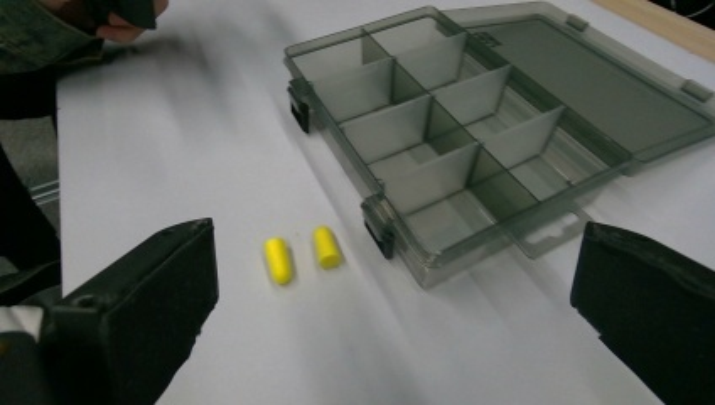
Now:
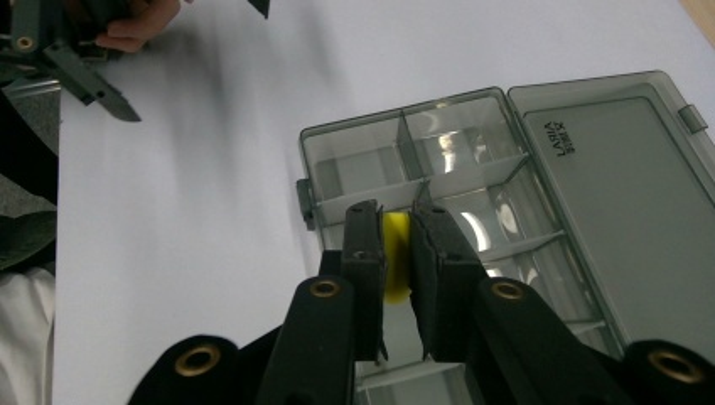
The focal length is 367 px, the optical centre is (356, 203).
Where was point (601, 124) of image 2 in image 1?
[514, 34]
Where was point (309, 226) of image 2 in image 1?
[305, 126]
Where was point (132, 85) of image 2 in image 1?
[127, 76]
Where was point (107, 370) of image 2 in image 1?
hidden
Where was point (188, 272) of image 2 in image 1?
[198, 185]
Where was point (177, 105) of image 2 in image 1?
[170, 81]
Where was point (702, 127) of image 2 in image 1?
[585, 24]
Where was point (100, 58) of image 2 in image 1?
[95, 57]
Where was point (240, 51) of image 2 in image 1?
[219, 43]
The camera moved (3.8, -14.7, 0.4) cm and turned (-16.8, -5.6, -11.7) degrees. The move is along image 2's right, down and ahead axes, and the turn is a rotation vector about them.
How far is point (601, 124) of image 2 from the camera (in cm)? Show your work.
In image 1: (514, 34)
Lens distortion: small
Without the rotation = (514, 34) rotated by (16.8, 5.6, 11.7) degrees = (649, -84)
Disparity in y = -84 - 124 = -208 px
Pixels from centre = -84 - 203 = -287 px
Depth = (focal length × move down - pixels from centre × move ahead) / disparity = (367 × (-14.7) - (-287) × 0.4) / (-208) = (-5394.9 - (-114.8)) / (-208) = -5280.1 / (-208) = 25.4 cm
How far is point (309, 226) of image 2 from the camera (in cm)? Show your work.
In image 1: (305, 126)
Lens distortion: small
Without the rotation = (305, 126) rotated by (16.8, 5.6, 11.7) degrees = (368, -2)
Disparity in y = -2 - 226 = -228 px
Pixels from centre = -2 - 203 = -205 px
Depth = (focal length × move down - pixels from centre × move ahead) / disparity = (367 × (-14.7) - (-205) × 0.4) / (-228) = (-5394.9 - (-82)) / (-228) = -5312.9 / (-228) = 23.3 cm
